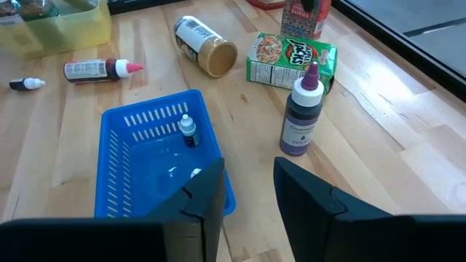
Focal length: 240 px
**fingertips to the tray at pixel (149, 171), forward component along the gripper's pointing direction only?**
~14.6 centimeters

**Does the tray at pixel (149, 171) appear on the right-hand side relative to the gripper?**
nope

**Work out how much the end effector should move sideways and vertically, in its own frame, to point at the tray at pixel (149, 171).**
left 10.7 centimeters, down 8.8 centimeters

